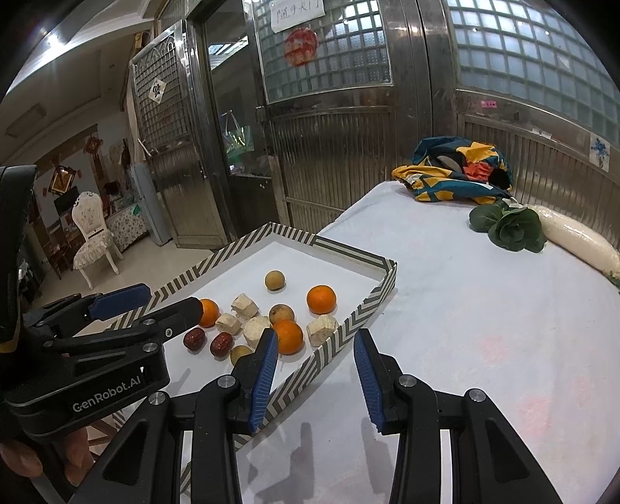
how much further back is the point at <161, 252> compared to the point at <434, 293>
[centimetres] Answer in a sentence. That's about 200.6 cm.
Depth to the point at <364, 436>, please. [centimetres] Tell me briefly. 15.4 cm or so.
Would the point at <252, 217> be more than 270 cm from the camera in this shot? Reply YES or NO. NO
